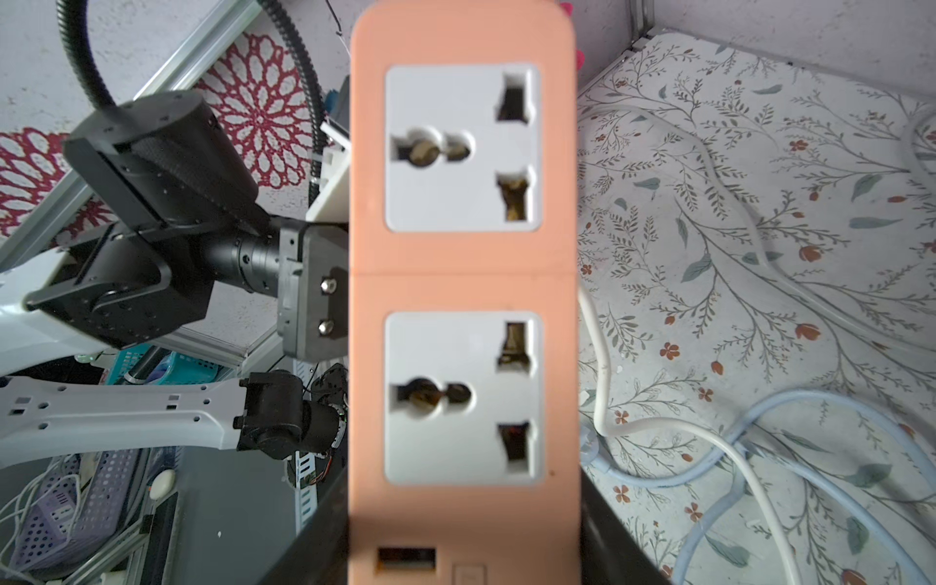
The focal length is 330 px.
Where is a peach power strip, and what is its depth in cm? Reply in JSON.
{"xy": [463, 429], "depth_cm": 7.4}
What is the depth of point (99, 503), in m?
0.791
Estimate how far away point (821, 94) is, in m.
0.369
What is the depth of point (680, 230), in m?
0.381
